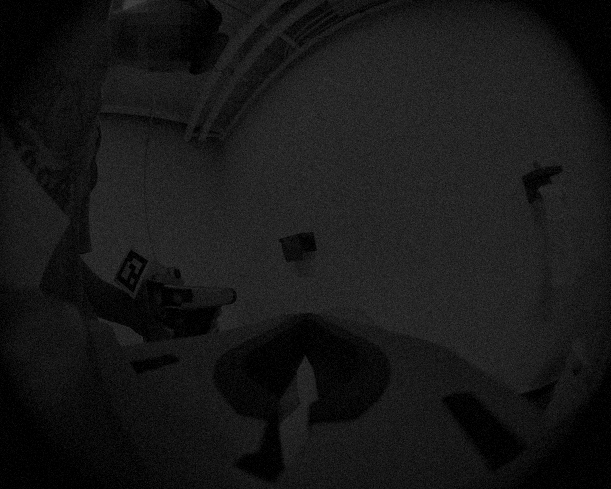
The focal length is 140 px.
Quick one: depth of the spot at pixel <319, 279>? Approx. 0.743 m
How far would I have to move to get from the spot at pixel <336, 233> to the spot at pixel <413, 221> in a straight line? Approx. 0.330 m
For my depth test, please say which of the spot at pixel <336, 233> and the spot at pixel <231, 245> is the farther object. The spot at pixel <231, 245>
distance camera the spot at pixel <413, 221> Approx. 0.455 m
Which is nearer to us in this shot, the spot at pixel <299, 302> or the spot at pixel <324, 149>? The spot at pixel <324, 149>
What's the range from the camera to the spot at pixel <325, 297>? Approx. 0.728 m
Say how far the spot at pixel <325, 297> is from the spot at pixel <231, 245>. Approx. 1.086 m
